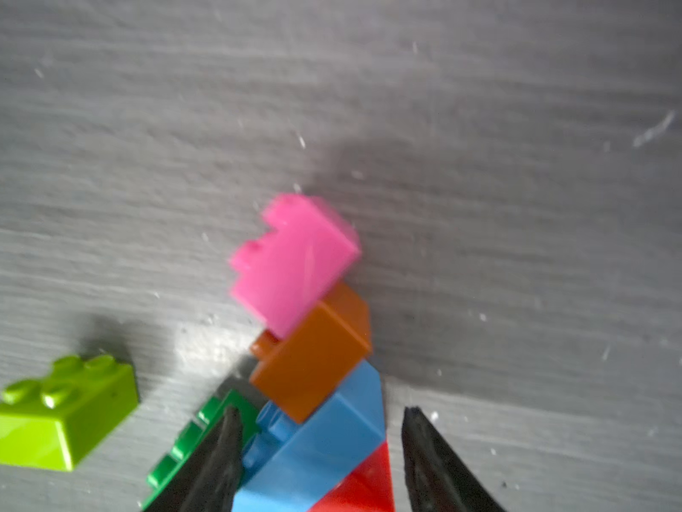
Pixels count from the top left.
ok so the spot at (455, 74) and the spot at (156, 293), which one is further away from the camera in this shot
the spot at (156, 293)

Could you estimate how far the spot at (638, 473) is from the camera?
about 107 millimeters

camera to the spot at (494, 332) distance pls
about 102 millimeters

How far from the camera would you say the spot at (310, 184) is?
about 99 millimeters

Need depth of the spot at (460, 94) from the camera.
about 90 millimeters

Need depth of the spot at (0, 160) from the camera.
about 107 millimeters

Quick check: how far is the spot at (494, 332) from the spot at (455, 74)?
about 80 millimeters

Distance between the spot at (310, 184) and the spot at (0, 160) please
about 124 millimeters

